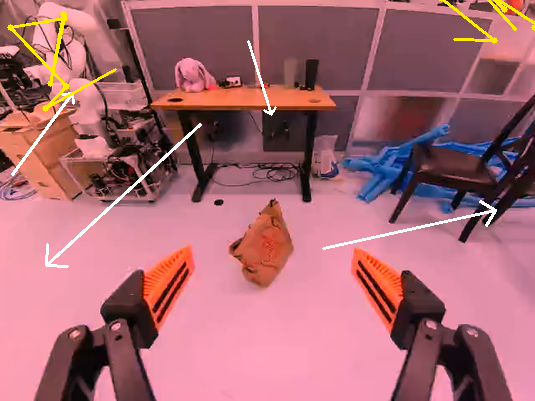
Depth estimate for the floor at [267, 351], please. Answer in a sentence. Relative to the camera, the floor at [267, 351] sits at a depth of 84.1 centimeters.
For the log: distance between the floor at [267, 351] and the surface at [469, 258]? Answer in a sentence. The segment joining the floor at [267, 351] and the surface at [469, 258] has a length of 128.8 centimeters.
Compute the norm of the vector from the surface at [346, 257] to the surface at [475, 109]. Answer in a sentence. The distance separating the surface at [346, 257] and the surface at [475, 109] is roughly 198.8 centimeters.
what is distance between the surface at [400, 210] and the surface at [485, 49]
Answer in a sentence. A straight line from the surface at [400, 210] to the surface at [485, 49] would be 158.5 centimeters long.
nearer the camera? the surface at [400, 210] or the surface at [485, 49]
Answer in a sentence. In the comparison between the surface at [400, 210] and the surface at [485, 49], the closer to the camera is the surface at [400, 210].
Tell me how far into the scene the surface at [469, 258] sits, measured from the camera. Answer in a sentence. The surface at [469, 258] is at a depth of 118.7 centimeters.
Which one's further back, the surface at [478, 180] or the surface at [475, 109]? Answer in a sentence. From the camera's viewpoint, the farther of the surface at [478, 180] and the surface at [475, 109] is the surface at [475, 109].
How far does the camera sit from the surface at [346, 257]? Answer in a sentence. From the viewpoint of this photo, the surface at [346, 257] is 120.7 centimeters away.
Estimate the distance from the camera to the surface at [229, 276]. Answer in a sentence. The distance from the camera to the surface at [229, 276] is 110.4 centimeters.
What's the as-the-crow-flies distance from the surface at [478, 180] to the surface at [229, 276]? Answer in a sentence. The direct distance between the surface at [478, 180] and the surface at [229, 276] works out to 149.8 centimeters.
